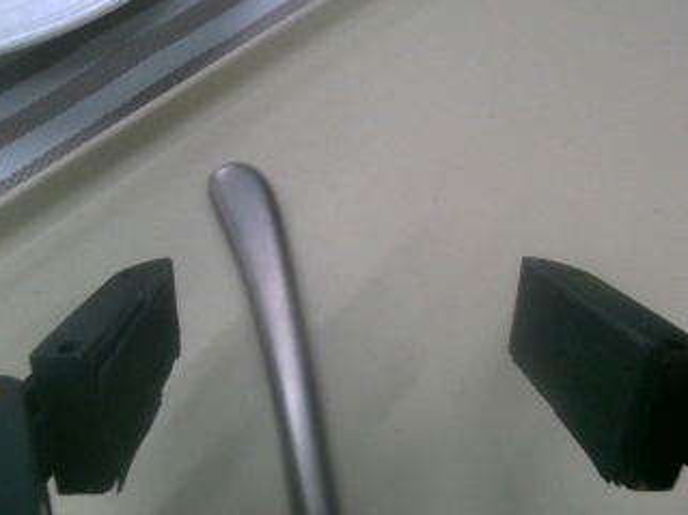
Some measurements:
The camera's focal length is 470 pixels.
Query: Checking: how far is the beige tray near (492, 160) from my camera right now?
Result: Around 16.1 cm.
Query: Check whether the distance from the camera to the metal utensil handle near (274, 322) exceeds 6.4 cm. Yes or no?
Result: Yes
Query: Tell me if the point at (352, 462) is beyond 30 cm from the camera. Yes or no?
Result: No
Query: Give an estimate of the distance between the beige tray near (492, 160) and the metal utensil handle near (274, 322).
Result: Best guess: 9.1 cm.
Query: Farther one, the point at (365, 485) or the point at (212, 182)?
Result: The point at (212, 182) is the farther one.
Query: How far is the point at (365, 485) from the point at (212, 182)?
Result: 9.7 cm
